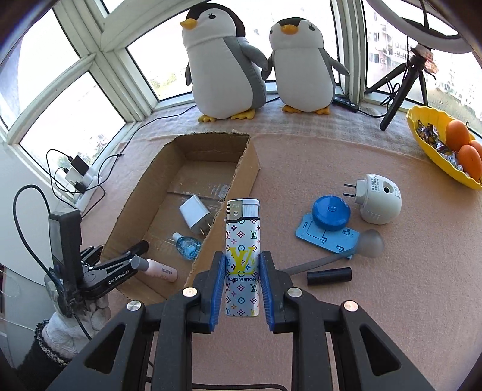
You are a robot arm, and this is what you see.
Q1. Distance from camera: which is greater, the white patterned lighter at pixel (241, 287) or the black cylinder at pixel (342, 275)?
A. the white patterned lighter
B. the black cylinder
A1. B

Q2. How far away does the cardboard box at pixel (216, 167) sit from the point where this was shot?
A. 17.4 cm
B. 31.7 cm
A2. B

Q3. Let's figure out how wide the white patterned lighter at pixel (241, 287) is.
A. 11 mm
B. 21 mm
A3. B

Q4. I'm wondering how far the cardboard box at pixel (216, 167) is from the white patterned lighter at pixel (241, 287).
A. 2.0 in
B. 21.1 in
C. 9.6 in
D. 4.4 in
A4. C

